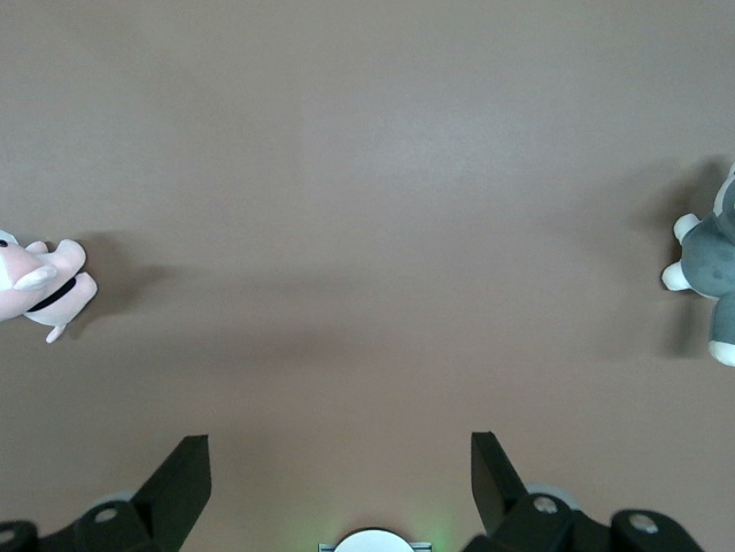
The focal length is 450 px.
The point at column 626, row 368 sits 68 centimetres from the camera.
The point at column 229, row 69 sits 60 centimetres from the camera.
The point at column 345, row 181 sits 63 centimetres from the camera.
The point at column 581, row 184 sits 63 centimetres from the camera.
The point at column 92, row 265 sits 65 centimetres from the camera.
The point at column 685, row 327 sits 66 centimetres from the camera.
